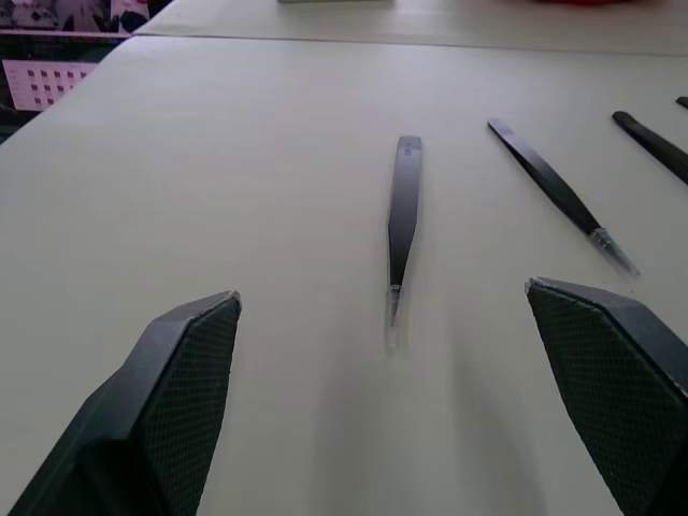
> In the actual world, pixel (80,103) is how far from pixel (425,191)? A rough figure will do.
Best guess: 9 inches.
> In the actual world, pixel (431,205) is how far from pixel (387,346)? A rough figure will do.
Best guess: 3 inches.
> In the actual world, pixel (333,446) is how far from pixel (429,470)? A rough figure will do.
Best guess: 1 inch.
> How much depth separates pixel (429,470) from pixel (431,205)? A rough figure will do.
Roughly 3 inches.
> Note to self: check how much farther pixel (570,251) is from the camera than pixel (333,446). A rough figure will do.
Estimated 2 inches.
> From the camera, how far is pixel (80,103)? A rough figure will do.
Close to 10 inches.
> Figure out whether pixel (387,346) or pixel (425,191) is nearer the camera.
Pixel (387,346).
